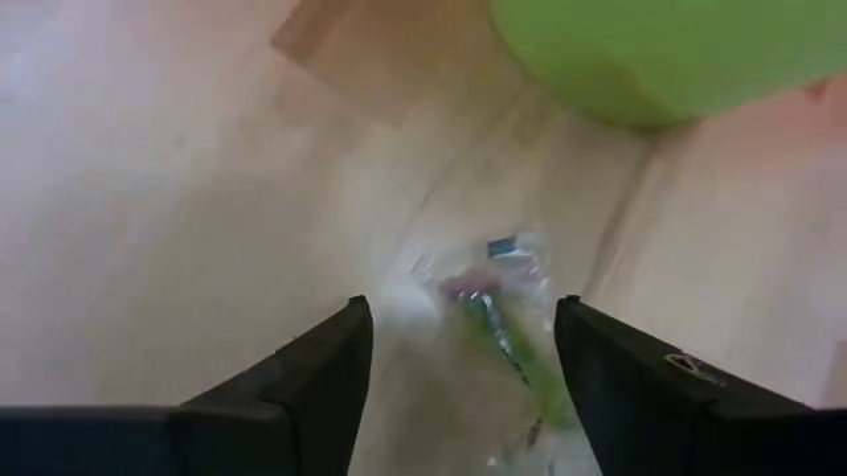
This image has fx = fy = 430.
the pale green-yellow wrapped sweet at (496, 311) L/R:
right
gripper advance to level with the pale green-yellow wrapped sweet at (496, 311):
1.5 cm
